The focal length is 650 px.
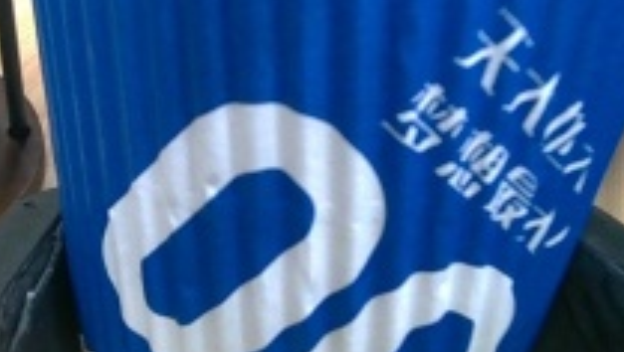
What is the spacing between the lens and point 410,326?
64 millimetres

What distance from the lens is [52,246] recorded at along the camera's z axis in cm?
7.8

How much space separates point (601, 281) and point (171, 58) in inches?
2.23

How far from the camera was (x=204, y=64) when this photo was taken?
51mm

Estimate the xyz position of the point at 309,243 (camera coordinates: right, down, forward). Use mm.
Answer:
(0, 6, 58)

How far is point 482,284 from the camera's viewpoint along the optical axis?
64 mm

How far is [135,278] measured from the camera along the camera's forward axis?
2.48 inches

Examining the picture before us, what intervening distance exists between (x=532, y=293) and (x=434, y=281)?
0.014 meters

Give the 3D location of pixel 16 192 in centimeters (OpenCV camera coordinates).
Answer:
(-10.5, 0.6, 21.8)

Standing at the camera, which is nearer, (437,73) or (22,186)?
(437,73)

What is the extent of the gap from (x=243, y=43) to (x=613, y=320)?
55mm

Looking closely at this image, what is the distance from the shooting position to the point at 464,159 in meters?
0.056

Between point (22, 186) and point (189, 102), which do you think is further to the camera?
point (22, 186)

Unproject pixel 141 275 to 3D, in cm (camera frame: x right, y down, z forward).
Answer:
(-1.7, 1.0, 6.3)

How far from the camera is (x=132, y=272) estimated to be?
63mm

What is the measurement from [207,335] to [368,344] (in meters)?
0.016

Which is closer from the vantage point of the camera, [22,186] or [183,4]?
[183,4]

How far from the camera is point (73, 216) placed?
0.067 meters

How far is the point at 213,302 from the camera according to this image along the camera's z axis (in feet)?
0.202

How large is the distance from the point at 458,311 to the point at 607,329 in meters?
0.024
